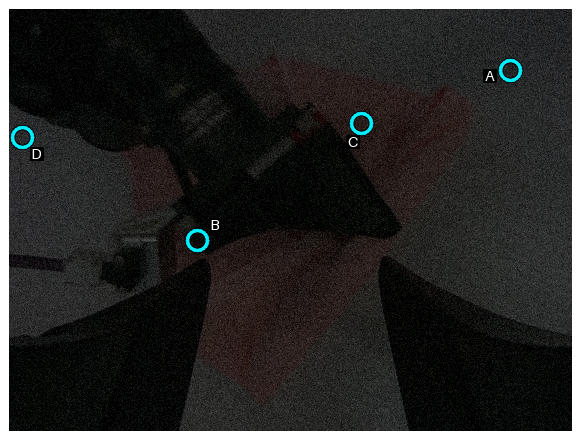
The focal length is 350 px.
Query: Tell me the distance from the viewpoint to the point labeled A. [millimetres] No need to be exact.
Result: ~230mm
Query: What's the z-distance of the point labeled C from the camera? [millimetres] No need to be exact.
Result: ~262mm
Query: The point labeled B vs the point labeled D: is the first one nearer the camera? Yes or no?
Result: yes
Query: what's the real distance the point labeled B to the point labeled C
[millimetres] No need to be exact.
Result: ~153mm
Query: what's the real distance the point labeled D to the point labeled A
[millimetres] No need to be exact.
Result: ~527mm
